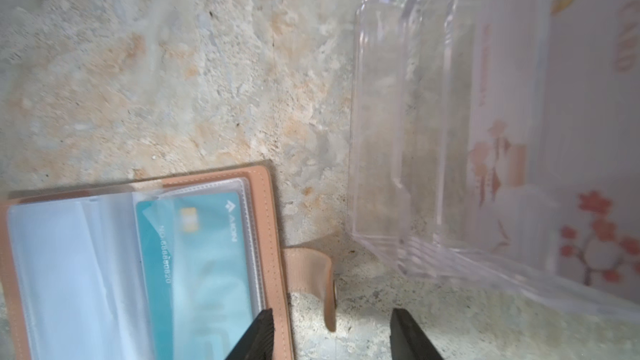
> What is the current distance between the fingertips and the teal credit card at (189, 228)? Answer in meters. Leave out the unit.
0.090
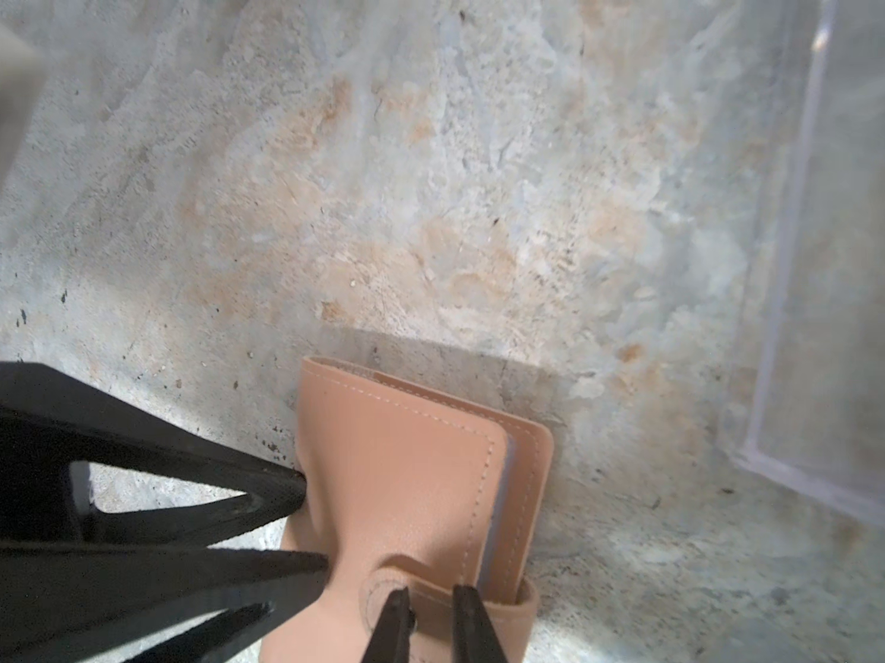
> What is the current distance between the fingertips and the tan-pink leather-like card holder at (424, 468)? Answer in meters. Leave out the unit.
0.031
